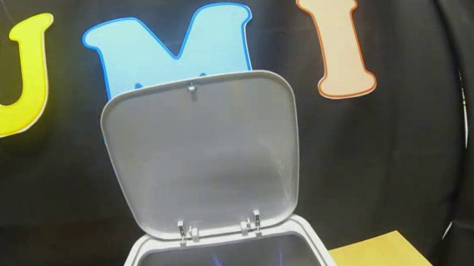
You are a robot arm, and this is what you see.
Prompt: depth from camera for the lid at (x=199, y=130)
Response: About 263 millimeters

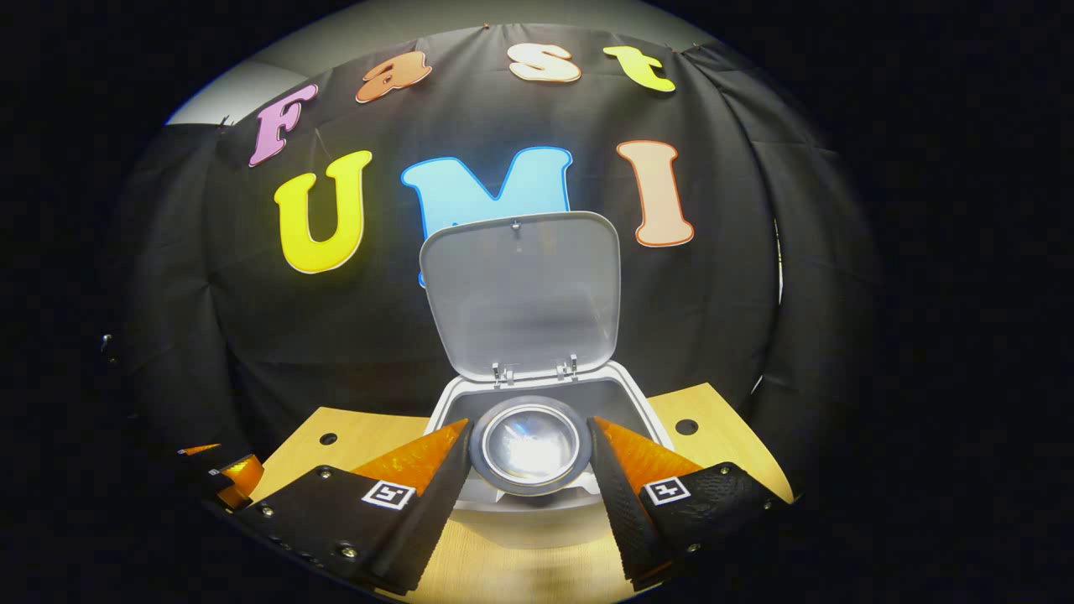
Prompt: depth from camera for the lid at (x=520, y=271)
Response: About 259 millimeters

